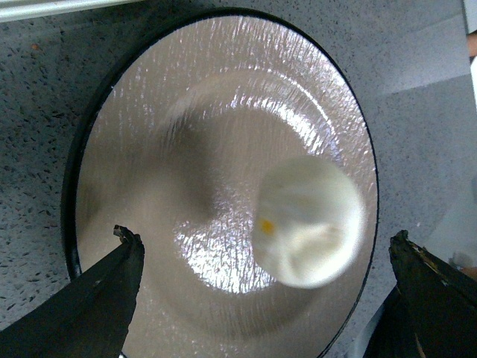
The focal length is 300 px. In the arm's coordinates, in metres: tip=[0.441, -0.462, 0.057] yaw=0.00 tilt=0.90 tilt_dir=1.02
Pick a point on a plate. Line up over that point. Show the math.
Plate: at (232, 95)
Going straight down, the gripper lands at: (175, 244)
Error right in the picture ≈ 0.023 m
Error up in the picture ≈ 0.088 m
Picture right, in the arm's axes = (cos(yaw), sin(yaw)) = (cos(0.00), sin(0.00)) = (1.000, 0.000)
Picture up, in the arm's axes = (-sin(yaw), cos(yaw)) = (0.000, 1.000)
Move = error right · picture right + error up · picture up = 0.023 · (1.000, 0.000) + 0.088 · (0.000, 1.000) = (0.023, 0.088) m
Target = tip + move = (0.441, -0.462) + (0.023, 0.088) = (0.464, -0.374) m
Length of the move = √(0.023² + 0.088²) = 0.091 m
Lined up already (within 0.02 m)? 0.091 ≥ 0.02, so no
